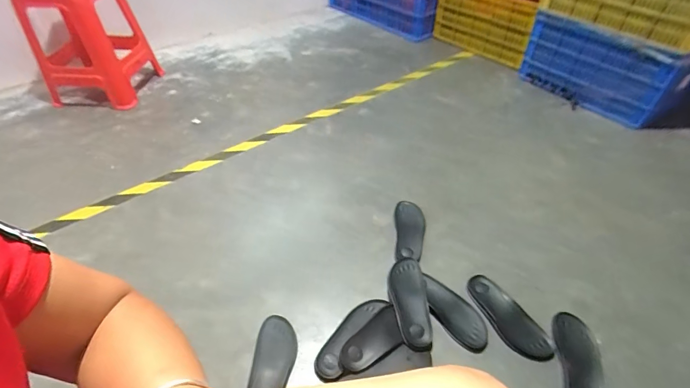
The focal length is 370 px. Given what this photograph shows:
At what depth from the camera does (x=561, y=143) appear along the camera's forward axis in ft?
4.108

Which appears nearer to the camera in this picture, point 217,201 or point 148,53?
point 217,201

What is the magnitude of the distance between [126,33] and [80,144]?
60.1 centimetres

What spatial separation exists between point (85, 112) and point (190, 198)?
30.54 inches

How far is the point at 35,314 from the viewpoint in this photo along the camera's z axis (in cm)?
25.1

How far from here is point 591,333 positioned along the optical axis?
859mm

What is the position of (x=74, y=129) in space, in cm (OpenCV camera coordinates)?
(-104.8, -25.0, 144.7)

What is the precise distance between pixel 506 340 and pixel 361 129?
0.881 m

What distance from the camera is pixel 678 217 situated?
3.711 feet

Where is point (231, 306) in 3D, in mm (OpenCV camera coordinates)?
(-284, 283, 937)

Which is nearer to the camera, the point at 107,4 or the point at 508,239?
the point at 508,239

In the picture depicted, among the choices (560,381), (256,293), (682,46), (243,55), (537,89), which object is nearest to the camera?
(560,381)

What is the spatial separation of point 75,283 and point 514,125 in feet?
4.821

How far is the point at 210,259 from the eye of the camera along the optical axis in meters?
1.025

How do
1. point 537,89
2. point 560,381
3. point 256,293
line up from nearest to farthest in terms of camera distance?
1. point 560,381
2. point 256,293
3. point 537,89

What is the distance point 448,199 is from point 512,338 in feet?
1.435

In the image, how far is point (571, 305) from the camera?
90.7cm

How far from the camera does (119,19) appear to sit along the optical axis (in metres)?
1.623

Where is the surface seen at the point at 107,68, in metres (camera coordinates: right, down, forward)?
(-0.948, -0.502, 1.491)

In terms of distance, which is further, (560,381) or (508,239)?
(508,239)

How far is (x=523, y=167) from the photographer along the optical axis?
1.198 metres

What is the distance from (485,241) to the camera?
3.477 feet

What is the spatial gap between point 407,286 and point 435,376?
0.543m
